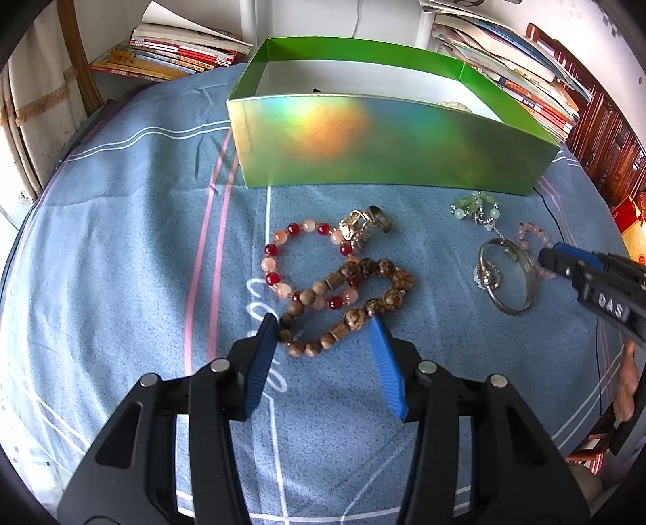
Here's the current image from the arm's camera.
The distance from the camera to the surface at <484, 364> comes out to 5 inches.
Going straight from the surface at <484, 364> to the surface at <149, 239> covers 9 inches.
Judging by eye, the surface at <487, 160> is 6 inches from the camera.
Given the surface at <399, 210> and the surface at <342, 425>, the farther one from the lens is the surface at <399, 210>.
The camera is separated from the surface at <475, 229> by 7 inches.
The straight-line distance between the surface at <298, 291> and the surface at <487, 160> is 7 inches.
